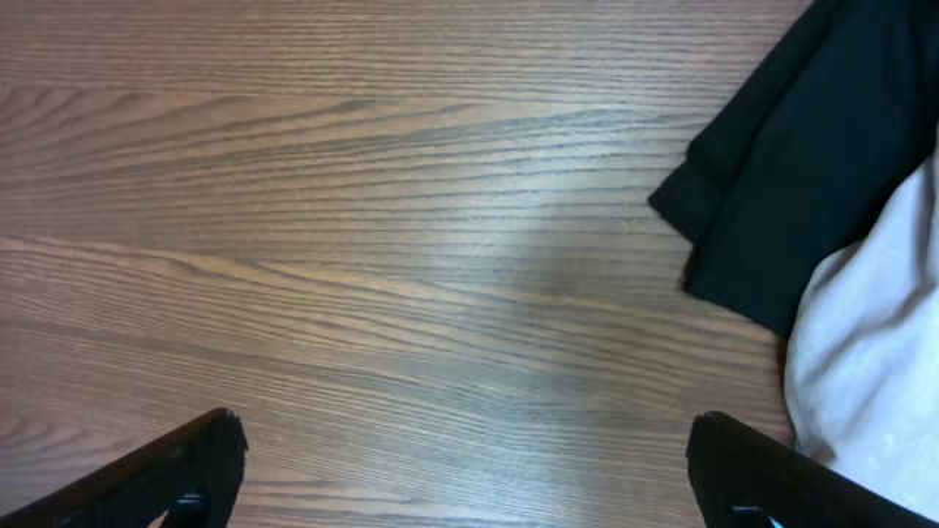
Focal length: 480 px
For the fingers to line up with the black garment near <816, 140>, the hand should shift 19 cm right.
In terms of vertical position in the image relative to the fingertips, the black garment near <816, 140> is further up.
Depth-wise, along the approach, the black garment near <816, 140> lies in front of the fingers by 19 cm.
